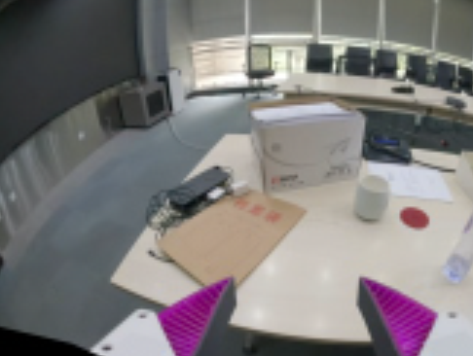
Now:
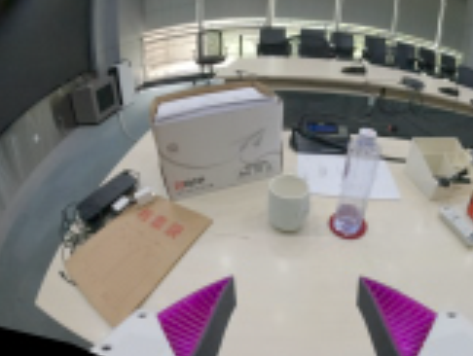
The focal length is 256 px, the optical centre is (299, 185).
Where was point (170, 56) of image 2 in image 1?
[217, 68]
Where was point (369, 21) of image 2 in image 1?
[409, 39]
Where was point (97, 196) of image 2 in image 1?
[191, 186]
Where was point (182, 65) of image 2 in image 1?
[230, 77]
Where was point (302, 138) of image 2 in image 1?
[370, 149]
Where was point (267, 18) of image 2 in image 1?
[313, 35]
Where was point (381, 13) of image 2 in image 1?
[421, 31]
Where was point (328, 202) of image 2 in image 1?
[397, 201]
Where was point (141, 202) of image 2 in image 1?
[237, 193]
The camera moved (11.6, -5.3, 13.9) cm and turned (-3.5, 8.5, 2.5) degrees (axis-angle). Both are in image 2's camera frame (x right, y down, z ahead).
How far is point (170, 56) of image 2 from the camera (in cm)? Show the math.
Same point in image 1: (217, 68)
Lens distortion: too large to triangulate
Estimated depth ~ 418.3 cm
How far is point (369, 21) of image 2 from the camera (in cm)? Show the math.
Same point in image 1: (409, 39)
Lens distortion: too large to triangulate
Estimated depth ~ 451.3 cm
